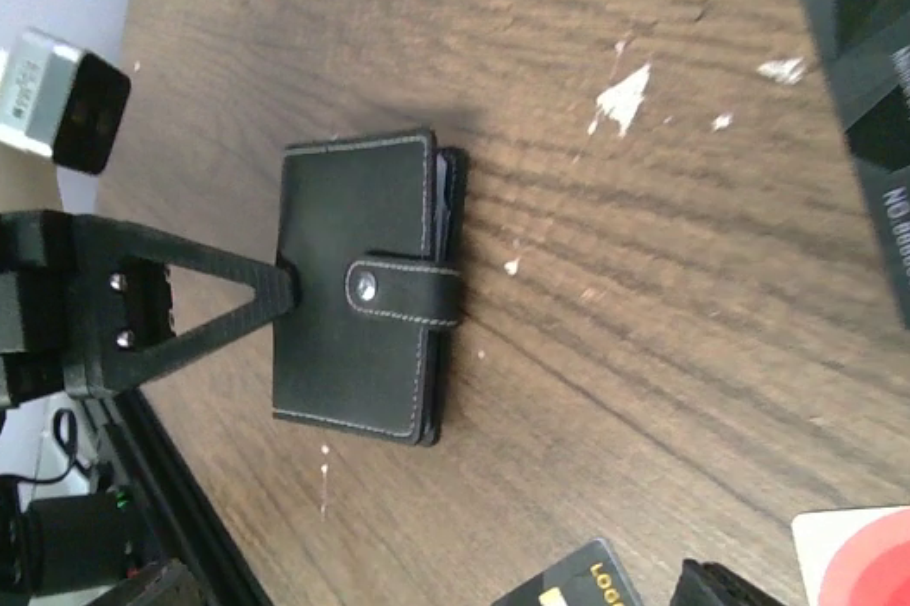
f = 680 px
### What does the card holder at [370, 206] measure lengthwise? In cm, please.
10.3 cm

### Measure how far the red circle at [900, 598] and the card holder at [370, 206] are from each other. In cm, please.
18.2 cm

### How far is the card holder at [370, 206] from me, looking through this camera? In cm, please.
23.3 cm

